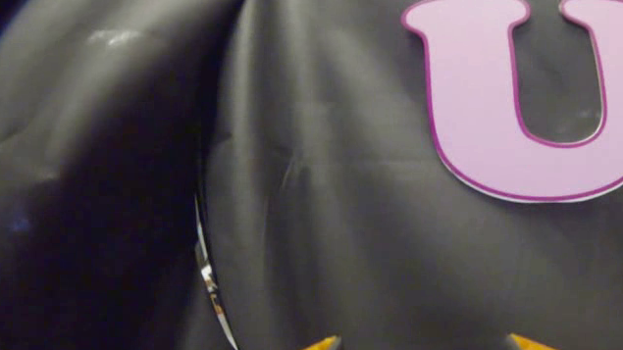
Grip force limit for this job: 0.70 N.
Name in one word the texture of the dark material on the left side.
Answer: Creased
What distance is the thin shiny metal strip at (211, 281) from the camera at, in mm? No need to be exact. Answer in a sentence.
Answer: The depth at the thin shiny metal strip at (211, 281) is 374 millimeters.
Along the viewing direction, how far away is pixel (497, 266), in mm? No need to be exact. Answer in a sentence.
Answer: Pixel (497, 266) sits 278 millimeters from the camera.
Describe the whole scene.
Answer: A dark grey, softly creased sheet fills most of the view, with a pink letter cutout at the upper right. A thin, shiny curved strip shows at a dark fold left of the middle. Two orange-yellow tips poke in at the bottom edge.
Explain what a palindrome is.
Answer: A palindrome is a word or phrase that reads the same forwards and backwards, such as "level".
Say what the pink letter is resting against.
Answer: The pink letter is on a dark, wrinkled sheet of material.
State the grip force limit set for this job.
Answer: The grip force limit is 0.70 N.
